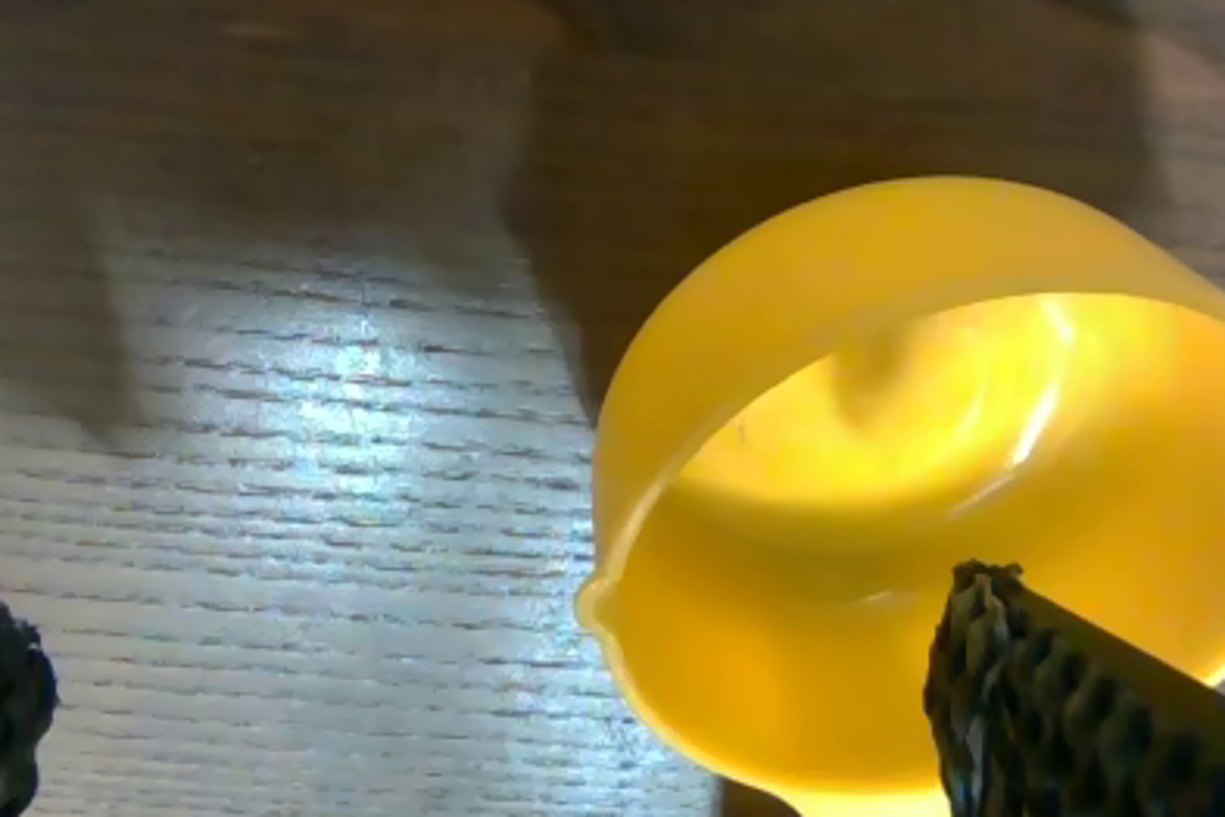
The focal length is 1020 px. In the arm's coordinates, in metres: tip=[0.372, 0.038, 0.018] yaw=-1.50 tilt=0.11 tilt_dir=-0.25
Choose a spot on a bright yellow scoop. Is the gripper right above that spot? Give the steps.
Bright yellow scoop: pixel (939, 381)
Where the gripper would land: (474, 502)
Offset right in the image: about 0.050 m
Offset up in the image: about 0.018 m
Image right, in the arm's axes = (cos(yaw), sin(yaw)) = (cos(-1.50), sin(-1.50)) = (0.071, -0.997)
Image up, in the arm's axes = (-sin(yaw), cos(yaw)) = (0.997, 0.071)
Move = offset right * image right + offset up * image up = 0.050 * (0.071, -0.997) + 0.018 * (0.997, 0.071) = (0.021, -0.049) m
Target = tip + move = (0.372, 0.038) + (0.021, -0.049) = (0.393, -0.011) m
Length of the move = sqrt(0.021^2 + (-0.049)^2) = 0.053 m
Lined up (within 0.02 m)? 0.053 >= 0.02, so no
